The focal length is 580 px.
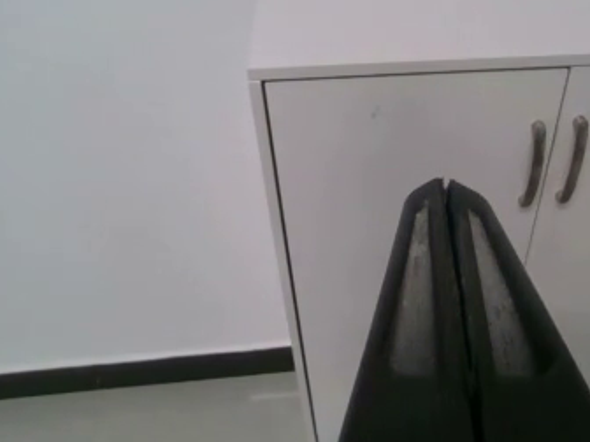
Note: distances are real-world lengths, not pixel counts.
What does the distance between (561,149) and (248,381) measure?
2.572 feet

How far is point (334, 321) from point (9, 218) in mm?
510

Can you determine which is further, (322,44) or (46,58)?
(46,58)

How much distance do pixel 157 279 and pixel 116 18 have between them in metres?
0.41

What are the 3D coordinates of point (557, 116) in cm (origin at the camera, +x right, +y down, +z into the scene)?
(20.9, -8.4, 43.1)

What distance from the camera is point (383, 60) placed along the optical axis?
39.9 centimetres

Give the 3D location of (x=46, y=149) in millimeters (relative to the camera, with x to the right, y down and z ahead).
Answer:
(-303, -89, 783)

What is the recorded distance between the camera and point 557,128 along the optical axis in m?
0.44

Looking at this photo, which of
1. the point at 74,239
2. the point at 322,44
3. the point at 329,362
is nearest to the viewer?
the point at 322,44

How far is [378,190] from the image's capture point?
18.66 inches

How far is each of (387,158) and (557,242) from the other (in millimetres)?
208

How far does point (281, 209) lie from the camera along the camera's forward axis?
0.48 meters

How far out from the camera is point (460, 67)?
40.1 cm

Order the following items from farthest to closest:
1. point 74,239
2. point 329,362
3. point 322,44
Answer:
1. point 74,239
2. point 329,362
3. point 322,44

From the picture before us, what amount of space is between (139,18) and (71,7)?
0.07m

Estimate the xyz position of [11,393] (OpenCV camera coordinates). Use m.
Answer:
(-0.488, 0.305, 1.110)

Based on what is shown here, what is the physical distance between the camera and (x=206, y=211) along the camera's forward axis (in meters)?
0.85

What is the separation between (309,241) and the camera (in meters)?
0.51

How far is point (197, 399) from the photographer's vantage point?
1.07 m

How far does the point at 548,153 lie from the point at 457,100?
0.10 m

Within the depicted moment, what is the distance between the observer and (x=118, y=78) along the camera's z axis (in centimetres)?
71.6

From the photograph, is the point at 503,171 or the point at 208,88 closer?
the point at 503,171
